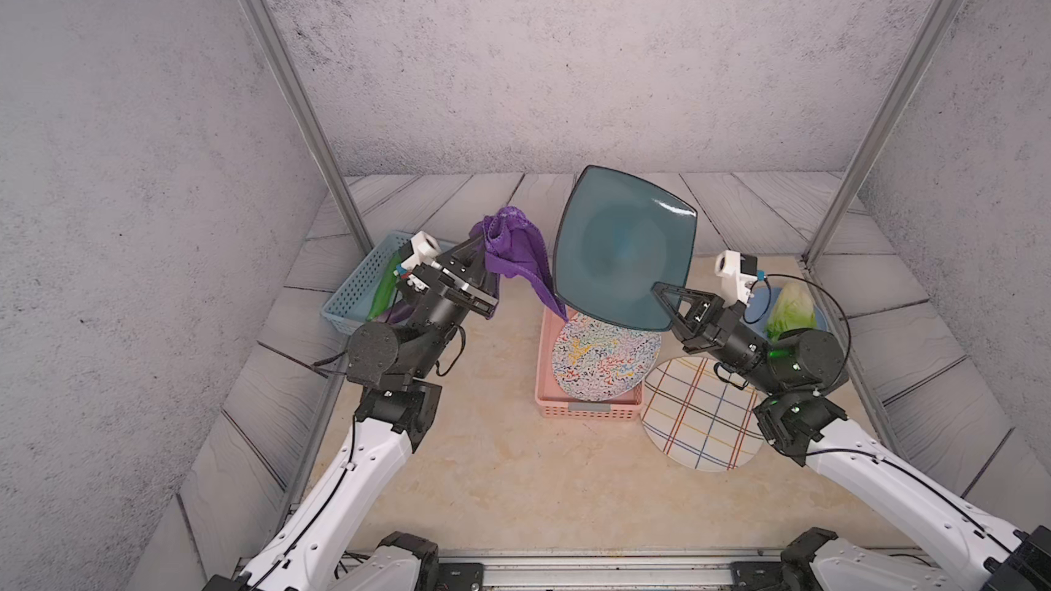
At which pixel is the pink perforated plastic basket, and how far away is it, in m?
(552, 402), 0.889 m
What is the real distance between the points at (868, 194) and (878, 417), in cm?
49.1
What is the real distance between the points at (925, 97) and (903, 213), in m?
0.22
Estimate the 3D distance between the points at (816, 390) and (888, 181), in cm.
71.5
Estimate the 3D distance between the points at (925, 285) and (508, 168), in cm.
88.9
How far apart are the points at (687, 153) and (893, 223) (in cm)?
45.0
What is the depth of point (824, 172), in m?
1.08
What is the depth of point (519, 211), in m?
0.55
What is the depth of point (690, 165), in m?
1.06
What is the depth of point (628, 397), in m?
0.90
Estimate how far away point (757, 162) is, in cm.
106.1
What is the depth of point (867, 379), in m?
1.05
